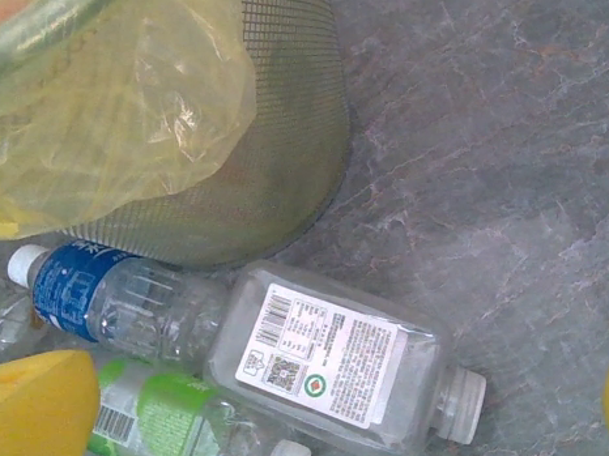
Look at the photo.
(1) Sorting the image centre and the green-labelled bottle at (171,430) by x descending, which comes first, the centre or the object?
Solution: The centre.
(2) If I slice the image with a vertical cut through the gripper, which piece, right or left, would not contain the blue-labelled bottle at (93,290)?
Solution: Right.
